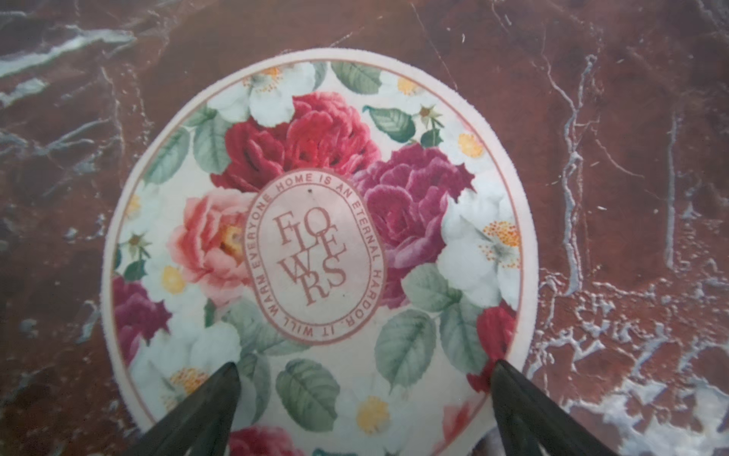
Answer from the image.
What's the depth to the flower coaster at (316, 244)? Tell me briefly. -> The flower coaster at (316, 244) has a depth from the camera of 10.7 cm.
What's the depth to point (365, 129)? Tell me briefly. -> Point (365, 129) has a depth from the camera of 11.6 cm.
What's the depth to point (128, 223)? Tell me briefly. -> Point (128, 223) has a depth from the camera of 11.0 cm.
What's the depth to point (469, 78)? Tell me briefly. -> Point (469, 78) has a depth from the camera of 12.1 cm.
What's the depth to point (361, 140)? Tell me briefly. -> Point (361, 140) has a depth from the camera of 11.5 cm.
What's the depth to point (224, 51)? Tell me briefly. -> Point (224, 51) has a depth from the camera of 12.6 cm.
